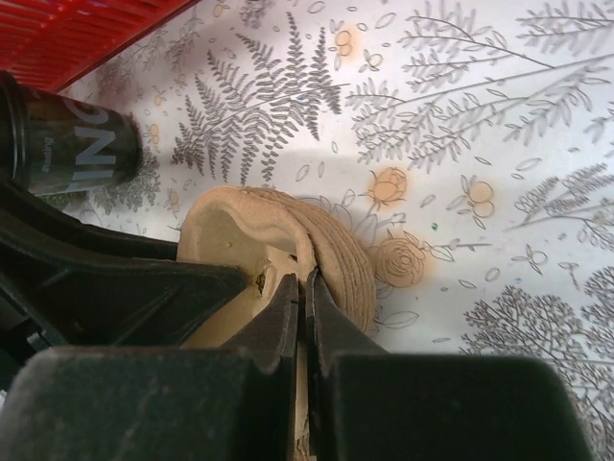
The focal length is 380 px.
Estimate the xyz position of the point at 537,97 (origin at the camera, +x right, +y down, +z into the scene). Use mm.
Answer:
(95, -56, 153)

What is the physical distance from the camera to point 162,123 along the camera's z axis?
0.301 meters

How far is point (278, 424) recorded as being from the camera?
0.191 ft

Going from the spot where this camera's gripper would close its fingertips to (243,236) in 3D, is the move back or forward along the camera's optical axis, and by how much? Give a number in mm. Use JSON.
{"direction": "forward", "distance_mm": 48}

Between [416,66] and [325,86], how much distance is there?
0.172 ft

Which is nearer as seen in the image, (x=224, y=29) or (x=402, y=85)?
(x=402, y=85)

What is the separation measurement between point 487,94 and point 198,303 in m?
0.166

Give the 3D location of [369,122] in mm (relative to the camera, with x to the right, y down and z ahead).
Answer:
(33, -59, 197)

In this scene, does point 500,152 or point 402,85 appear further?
point 402,85

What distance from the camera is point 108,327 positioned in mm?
164

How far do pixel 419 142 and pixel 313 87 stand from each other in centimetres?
7.2

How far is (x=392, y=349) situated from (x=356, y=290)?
68 mm

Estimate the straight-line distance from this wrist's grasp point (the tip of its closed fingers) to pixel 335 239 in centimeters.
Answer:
2.1

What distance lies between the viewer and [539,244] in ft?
0.518

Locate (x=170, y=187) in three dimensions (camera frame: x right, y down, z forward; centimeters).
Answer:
(-11.0, -3.8, 30.3)

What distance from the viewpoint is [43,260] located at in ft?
0.452

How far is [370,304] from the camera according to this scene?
0.547ft

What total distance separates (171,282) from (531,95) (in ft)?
0.582

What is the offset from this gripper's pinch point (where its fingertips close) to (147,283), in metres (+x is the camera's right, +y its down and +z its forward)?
(-0.071, 0.003, 0.021)

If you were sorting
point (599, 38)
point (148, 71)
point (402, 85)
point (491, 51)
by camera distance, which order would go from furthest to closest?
point (148, 71) → point (402, 85) → point (491, 51) → point (599, 38)

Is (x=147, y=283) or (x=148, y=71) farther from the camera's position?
(x=148, y=71)

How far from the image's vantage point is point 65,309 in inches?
5.97

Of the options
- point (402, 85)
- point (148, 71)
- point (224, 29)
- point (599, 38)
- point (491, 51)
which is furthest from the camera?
point (148, 71)

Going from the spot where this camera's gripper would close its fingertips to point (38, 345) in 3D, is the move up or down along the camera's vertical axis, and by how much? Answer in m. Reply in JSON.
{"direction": "down", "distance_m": 0.023}

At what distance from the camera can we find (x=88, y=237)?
18.1cm

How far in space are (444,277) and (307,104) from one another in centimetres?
12.3

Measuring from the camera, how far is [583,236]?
149mm
